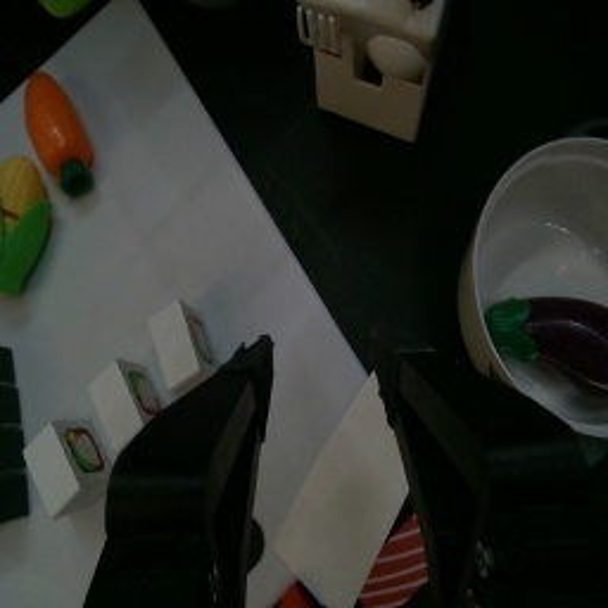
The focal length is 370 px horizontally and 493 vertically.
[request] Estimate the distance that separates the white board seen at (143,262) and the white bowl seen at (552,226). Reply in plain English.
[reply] Close to 27.5 centimetres.
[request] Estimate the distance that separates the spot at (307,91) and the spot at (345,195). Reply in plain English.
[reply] Close to 7.2 centimetres.
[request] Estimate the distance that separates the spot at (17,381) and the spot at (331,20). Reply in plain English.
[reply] Close to 27.1 centimetres.
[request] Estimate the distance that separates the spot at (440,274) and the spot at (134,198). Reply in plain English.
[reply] Close to 22.3 centimetres.
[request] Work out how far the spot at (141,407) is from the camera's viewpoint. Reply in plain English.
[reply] The spot at (141,407) sits about 21.9 centimetres away.
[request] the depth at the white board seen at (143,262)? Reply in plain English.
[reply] It's about 26.6 centimetres away.
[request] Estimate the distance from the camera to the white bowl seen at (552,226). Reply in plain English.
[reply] 23.5 centimetres.
